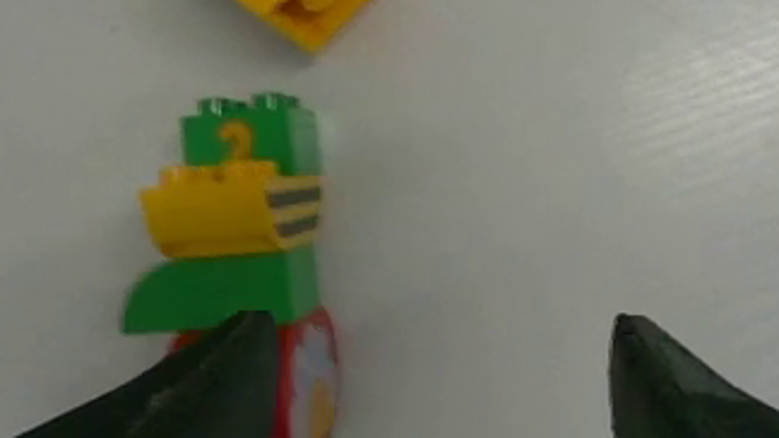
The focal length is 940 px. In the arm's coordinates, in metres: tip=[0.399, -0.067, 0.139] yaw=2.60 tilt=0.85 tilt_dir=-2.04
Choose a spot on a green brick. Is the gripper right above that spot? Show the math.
Green brick: pixel (272, 128)
Spot straight below the gripper: (495, 263)
Error right in the picture ≈ -0.059 m
Error up in the picture ≈ 0.040 m
Picture right, in the arm's axes = (cos(yaw), sin(yaw)) = (cos(2.60), sin(2.60)) = (-0.857, 0.516)
Picture up, in the arm's axes = (-sin(yaw), cos(yaw)) = (-0.516, -0.857)
Move = error right × picture right + error up × picture up = -0.059 × (-0.857, 0.516) + 0.040 × (-0.516, -0.857) = (0.030, -0.065) m
Goal = tip + move = (0.399, -0.067) + (0.030, -0.065) = (0.429, -0.132) m
Distance to move = √(0.030² + (-0.065)²) = 0.072 m
Lined up (within 0.02 m)? 0.072 ≥ 0.02, so no
